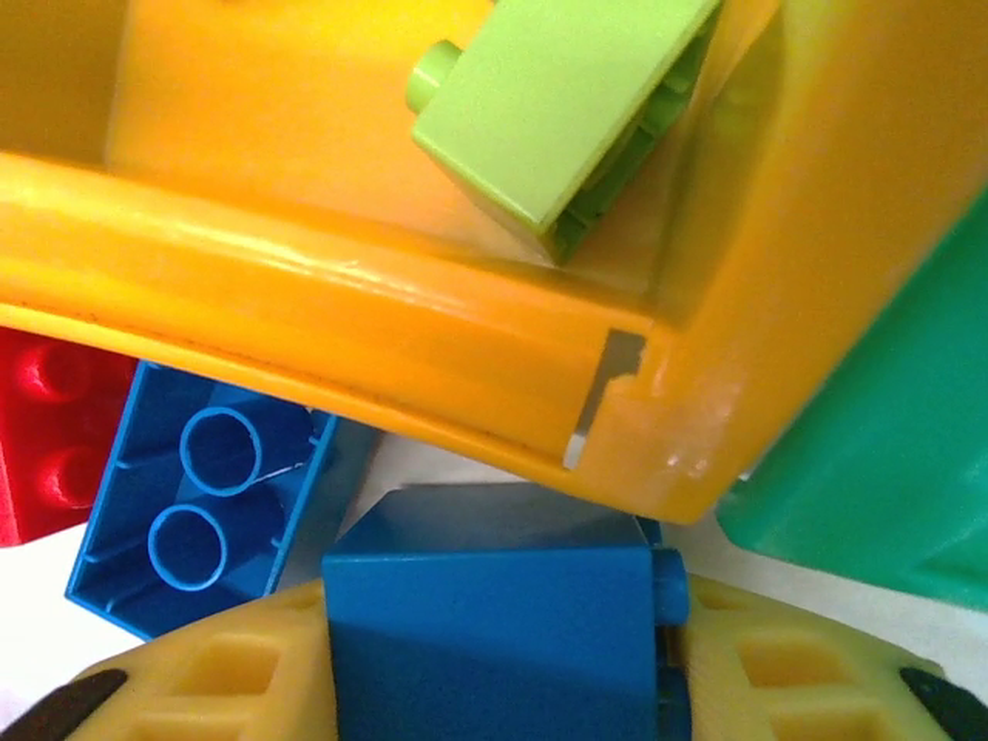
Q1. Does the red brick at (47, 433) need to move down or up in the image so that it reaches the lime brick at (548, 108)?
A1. up

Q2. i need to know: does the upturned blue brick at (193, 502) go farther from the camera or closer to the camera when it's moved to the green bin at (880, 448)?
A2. closer

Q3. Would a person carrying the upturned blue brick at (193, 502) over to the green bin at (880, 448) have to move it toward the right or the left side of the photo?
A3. right

